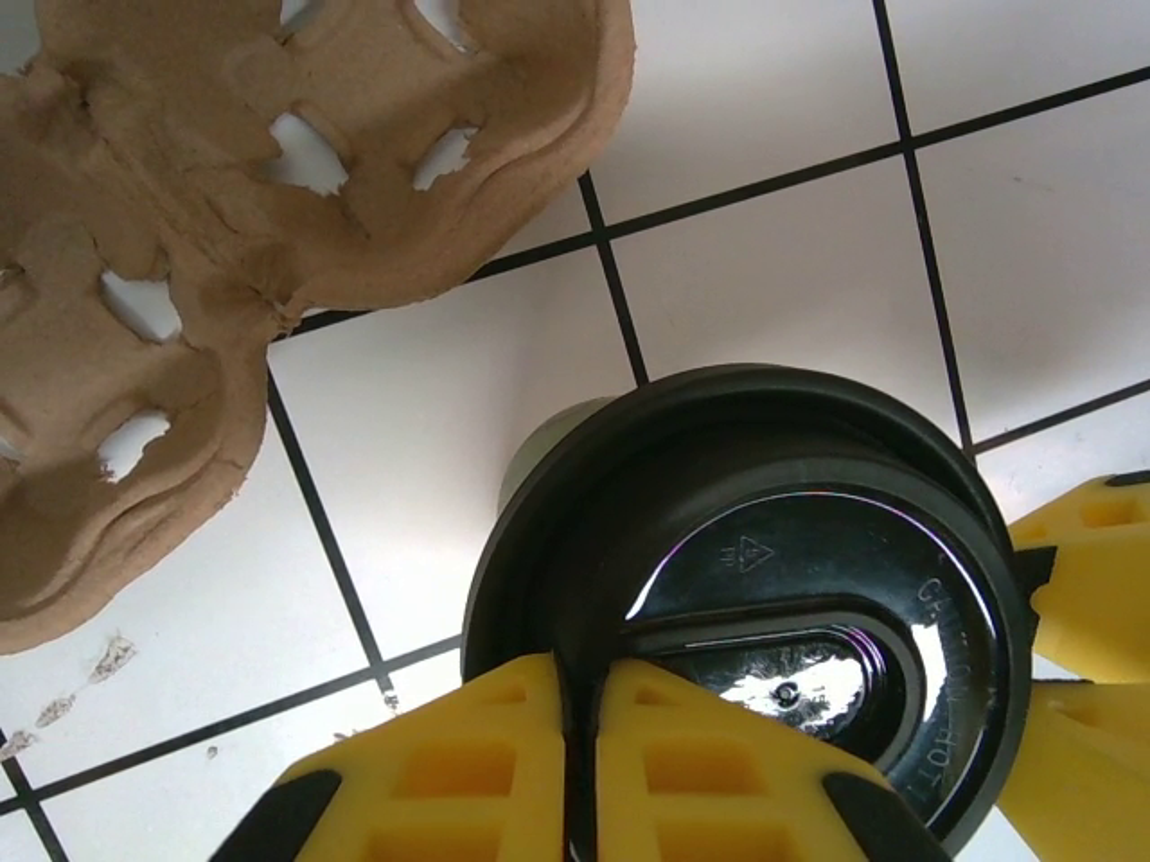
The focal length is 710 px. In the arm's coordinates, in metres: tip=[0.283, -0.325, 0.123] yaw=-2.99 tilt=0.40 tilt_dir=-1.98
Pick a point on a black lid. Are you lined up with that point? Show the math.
Black lid: at (773, 593)
Going straight down, the gripper lands at: (491, 503)
Gap right in the image ~ 0.024 m
Gap up in the image ~ 0.013 m (as if seen from straight overhead; perspective puts the point's pixel below the landing spot)
Image right, in the arm's axes = (cos(yaw), sin(yaw)) = (cos(-2.99), sin(-2.99)) = (-0.989, -0.151)
Image up, in the arm's axes = (-sin(yaw), cos(yaw)) = (0.151, -0.989)
Move = gap right * image right + gap up * image up = 0.024 * (-0.989, -0.151) + 0.013 * (0.151, -0.989) = (-0.022, -0.016) m
Goal = tip + move = (0.283, -0.325) + (-0.022, -0.016) = (0.261, -0.341) m
Length of the move = sqrt((-0.022)**2 + (-0.016)**2) = 0.027 m
Lined up (within 0.02 m)? 0.027 >= 0.02, so no
